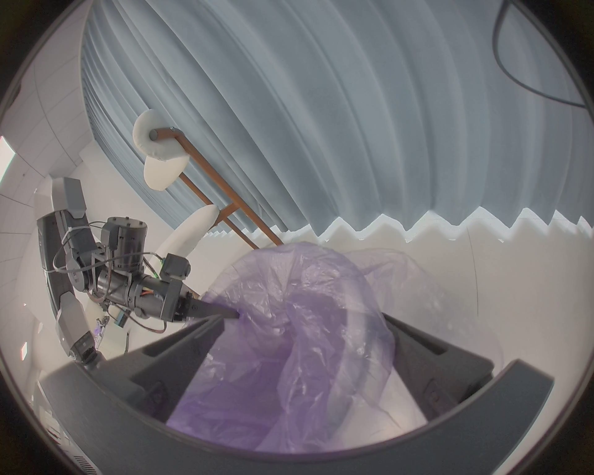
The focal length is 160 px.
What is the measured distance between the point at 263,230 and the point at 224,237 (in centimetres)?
101.1

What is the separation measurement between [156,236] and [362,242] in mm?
3243

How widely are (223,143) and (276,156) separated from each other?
248 millimetres

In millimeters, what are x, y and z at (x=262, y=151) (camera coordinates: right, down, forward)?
(-115, -294, 499)

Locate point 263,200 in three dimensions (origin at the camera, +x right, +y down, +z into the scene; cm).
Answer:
(-16.2, -18.6, 76.6)

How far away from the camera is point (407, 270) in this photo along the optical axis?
1.475 ft

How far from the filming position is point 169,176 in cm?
52.9

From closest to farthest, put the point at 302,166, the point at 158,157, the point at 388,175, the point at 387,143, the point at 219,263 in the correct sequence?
1. the point at 158,157
2. the point at 387,143
3. the point at 388,175
4. the point at 302,166
5. the point at 219,263

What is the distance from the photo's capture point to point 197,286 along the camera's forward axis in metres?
1.10

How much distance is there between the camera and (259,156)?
0.59 metres

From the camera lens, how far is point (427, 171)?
1.317ft

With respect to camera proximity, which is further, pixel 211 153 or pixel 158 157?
pixel 211 153

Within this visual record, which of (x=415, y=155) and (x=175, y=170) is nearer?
(x=415, y=155)

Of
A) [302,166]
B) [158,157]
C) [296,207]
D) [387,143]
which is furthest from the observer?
[296,207]

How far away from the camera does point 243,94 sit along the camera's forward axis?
380mm

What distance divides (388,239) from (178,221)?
7.937 feet

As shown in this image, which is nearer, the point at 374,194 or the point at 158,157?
the point at 158,157

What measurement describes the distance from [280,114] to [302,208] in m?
0.36

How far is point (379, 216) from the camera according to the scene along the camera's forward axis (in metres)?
0.65

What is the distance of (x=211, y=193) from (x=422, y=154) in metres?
1.12

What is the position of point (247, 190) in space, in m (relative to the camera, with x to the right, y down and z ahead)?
(-0.231, -0.229, 0.734)

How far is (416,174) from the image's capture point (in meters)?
0.40

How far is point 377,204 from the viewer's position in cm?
60.9
